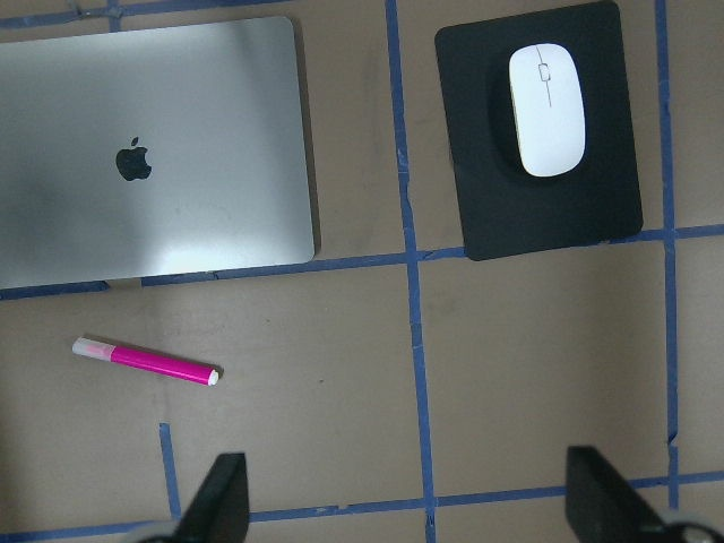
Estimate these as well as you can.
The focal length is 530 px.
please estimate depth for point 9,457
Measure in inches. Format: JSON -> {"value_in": 19.9}
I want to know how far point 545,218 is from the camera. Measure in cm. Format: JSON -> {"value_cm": 48.0}
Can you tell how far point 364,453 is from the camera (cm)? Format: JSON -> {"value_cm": 50.5}
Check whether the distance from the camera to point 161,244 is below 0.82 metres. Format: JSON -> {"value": true}
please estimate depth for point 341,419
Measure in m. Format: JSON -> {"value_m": 0.501}
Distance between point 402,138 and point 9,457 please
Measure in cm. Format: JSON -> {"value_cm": 48.2}
